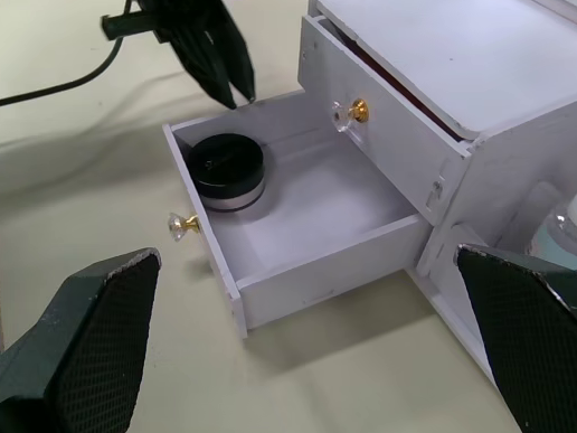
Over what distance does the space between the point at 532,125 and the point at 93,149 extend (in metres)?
0.316

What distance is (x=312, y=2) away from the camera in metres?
0.280

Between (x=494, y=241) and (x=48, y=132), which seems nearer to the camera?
(x=494, y=241)

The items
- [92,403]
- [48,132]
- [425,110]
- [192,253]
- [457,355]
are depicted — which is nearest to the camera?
[92,403]

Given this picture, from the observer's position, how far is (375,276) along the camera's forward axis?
27.6 cm

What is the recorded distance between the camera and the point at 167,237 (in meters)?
0.303

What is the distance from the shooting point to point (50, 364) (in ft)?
0.179

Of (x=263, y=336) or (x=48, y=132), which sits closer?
(x=263, y=336)

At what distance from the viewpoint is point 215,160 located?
293 mm

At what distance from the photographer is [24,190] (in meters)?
0.328

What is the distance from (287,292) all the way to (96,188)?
184mm

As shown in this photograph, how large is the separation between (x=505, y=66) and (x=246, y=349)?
20.8 centimetres

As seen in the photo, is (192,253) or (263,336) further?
(192,253)

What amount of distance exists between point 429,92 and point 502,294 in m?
0.152

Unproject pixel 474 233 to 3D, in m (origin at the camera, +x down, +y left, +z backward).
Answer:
(0.009, -0.097, -0.232)

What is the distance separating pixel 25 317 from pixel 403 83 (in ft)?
0.846

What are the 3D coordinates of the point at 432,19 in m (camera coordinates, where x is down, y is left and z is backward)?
(-0.118, -0.086, -0.265)

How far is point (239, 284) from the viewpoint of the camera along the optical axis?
0.716 ft

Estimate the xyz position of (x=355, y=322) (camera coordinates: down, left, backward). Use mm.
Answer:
(64, -40, -266)

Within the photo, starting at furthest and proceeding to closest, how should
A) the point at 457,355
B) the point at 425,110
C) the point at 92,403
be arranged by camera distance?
1. the point at 457,355
2. the point at 425,110
3. the point at 92,403

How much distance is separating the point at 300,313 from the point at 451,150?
0.130m

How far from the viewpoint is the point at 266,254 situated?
28.1cm

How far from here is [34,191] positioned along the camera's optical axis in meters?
0.327
